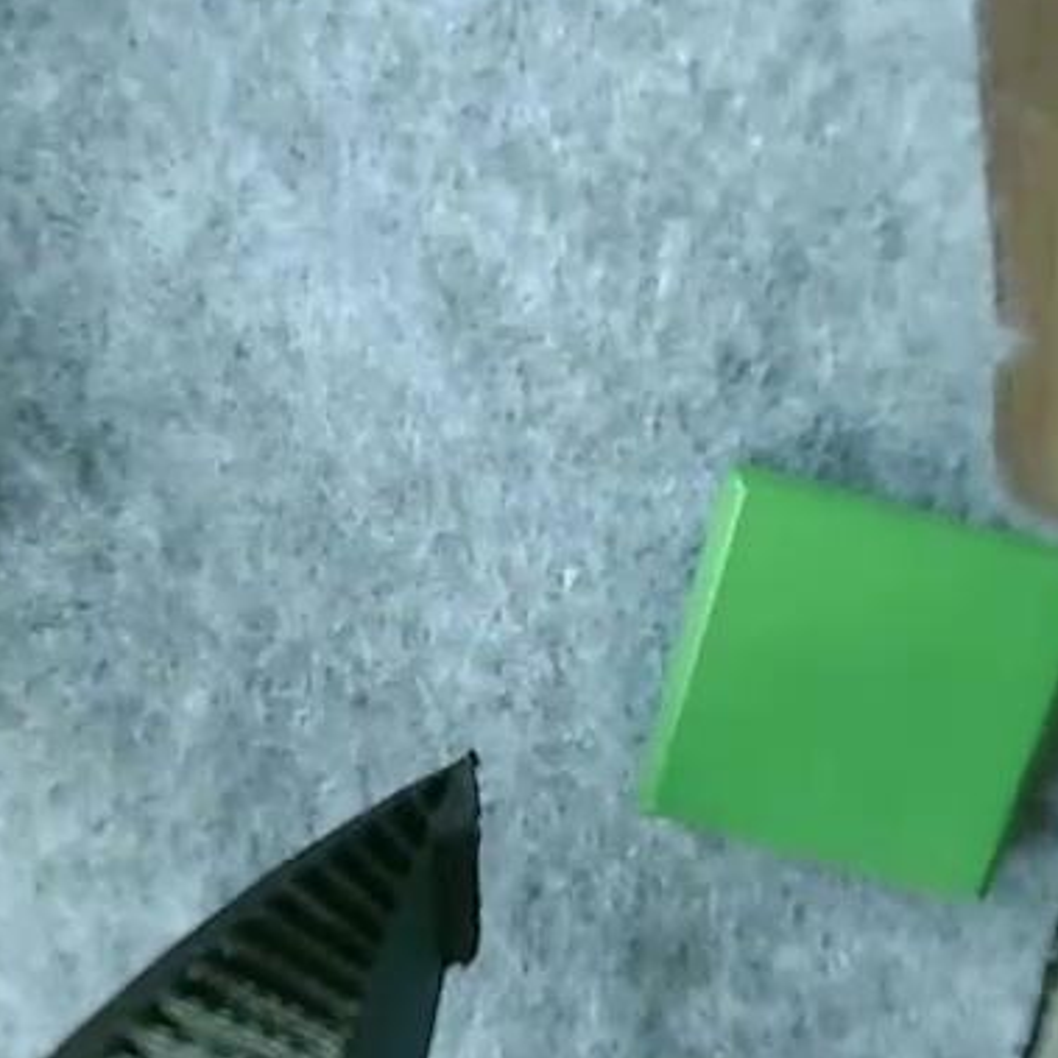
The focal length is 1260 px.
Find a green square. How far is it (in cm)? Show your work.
Location: (875, 651)
Endpoints: (686, 633), (1043, 733)
Span in pixels = √((1043 − 686)² + (733 − 633)²) = 371 px
Actual span ≈ 3.4 cm
Distance from the camera = focal length × actual span / span in pixels = 1260 × 3.4 / 371 = 11.5 cm
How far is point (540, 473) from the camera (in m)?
0.13
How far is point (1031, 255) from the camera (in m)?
0.12
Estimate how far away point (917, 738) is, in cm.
11.9
